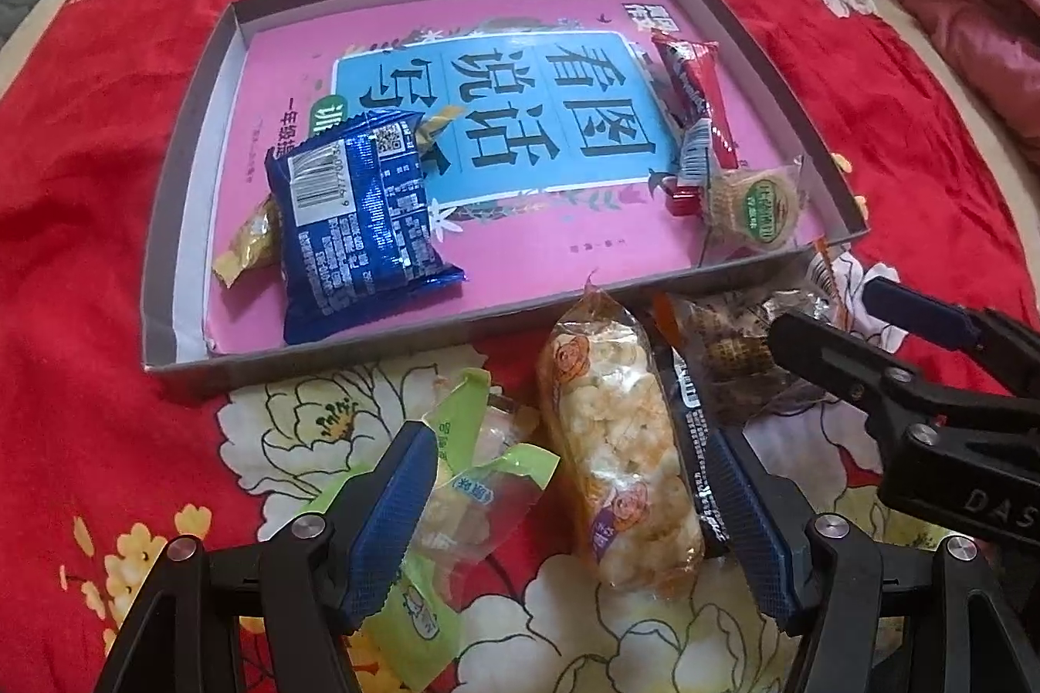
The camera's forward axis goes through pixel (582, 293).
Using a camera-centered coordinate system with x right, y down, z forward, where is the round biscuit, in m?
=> (0.074, -0.040, 0.180)
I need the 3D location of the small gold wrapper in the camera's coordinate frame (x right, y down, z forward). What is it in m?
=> (-0.116, -0.021, 0.141)
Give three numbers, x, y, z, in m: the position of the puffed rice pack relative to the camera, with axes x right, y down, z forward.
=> (0.014, 0.042, 0.129)
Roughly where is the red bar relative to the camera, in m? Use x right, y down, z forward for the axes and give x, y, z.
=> (0.057, -0.098, 0.209)
